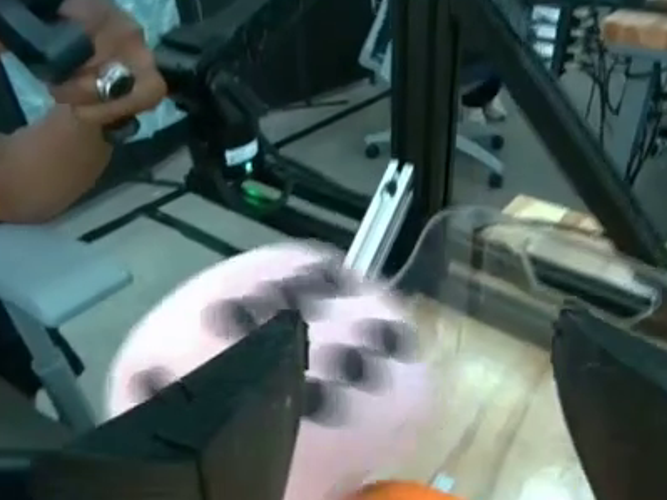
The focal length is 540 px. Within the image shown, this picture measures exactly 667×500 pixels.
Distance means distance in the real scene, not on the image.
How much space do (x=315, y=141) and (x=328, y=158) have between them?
23.0 cm

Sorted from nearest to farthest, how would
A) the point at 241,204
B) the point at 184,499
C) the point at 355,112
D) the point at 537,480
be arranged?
the point at 184,499 < the point at 537,480 < the point at 241,204 < the point at 355,112

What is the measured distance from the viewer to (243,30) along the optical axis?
0.49 meters

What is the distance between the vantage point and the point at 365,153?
103.97 inches

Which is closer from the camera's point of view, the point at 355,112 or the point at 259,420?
the point at 259,420

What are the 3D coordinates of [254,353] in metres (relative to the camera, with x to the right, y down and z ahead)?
(-0.012, 0.016, 0.085)

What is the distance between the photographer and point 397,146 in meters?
0.36

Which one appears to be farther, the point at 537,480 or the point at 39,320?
the point at 39,320

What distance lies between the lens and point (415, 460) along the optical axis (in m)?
0.30

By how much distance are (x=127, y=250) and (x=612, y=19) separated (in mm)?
1715

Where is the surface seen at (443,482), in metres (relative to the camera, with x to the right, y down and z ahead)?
(0.059, 0.123, 0.284)

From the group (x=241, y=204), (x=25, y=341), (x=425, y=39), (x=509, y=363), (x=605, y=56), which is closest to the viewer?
(x=425, y=39)

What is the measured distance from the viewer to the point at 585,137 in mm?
283

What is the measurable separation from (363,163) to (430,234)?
2.27 meters

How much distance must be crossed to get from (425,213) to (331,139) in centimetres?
249.1

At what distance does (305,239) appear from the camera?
1.601 ft

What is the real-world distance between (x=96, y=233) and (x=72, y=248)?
1.64 m

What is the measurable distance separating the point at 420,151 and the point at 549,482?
21.1cm

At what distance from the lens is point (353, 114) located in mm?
3079

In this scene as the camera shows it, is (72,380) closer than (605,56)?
Yes

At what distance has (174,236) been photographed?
209.8 cm

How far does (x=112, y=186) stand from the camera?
2449 mm

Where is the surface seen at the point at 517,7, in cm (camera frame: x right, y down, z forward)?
(10.1, -13.3, 28.8)
